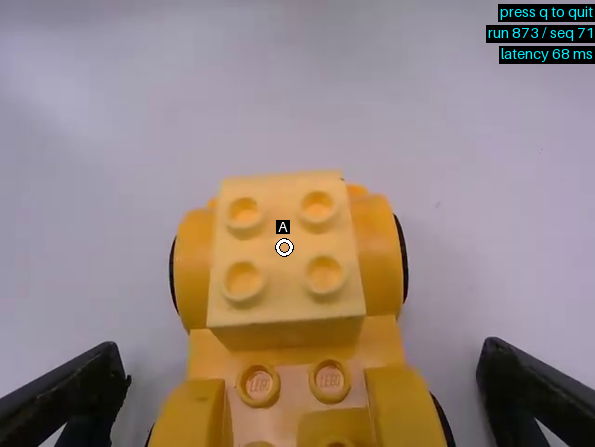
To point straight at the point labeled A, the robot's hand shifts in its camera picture up.
